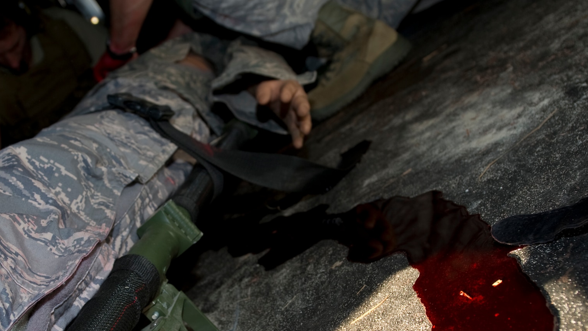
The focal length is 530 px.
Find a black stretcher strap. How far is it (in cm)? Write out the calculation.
Position in the image: (236, 160)
Edge pixels: (108, 102), (326, 190)
Apparent size = √((326 − 108)² + (190 − 102)²) = 235 px
Real size ≈ 37.3 cm
Distance = focal length × real size / apparent size = 530 × 37.3 / 235 = 84.1 cm
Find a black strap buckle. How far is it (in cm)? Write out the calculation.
Position in the image: (140, 107)
Edge pixels: (108, 97), (173, 115)
Apparent size = √((173 − 108)² + (115 − 97)²) = 67 px
Real size ≈ 11.2 cm
Distance = focal length × real size / apparent size = 530 × 11.2 / 67 = 88.6 cm
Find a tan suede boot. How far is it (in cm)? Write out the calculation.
Position in the image: (350, 57)
Edge pixels: (316, 119), (370, 18)
Apparent size = √((370 − 316)² + (119 − 18)²) = 115 px
Real size ≈ 24.8 cm
Distance = focal length × real size / apparent size = 530 × 24.8 / 115 = 114.3 cm
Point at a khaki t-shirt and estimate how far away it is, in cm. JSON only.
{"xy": [72, 21], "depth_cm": 133.9}
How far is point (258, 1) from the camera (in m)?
1.10
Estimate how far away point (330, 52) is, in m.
1.17
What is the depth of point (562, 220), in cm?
55.2
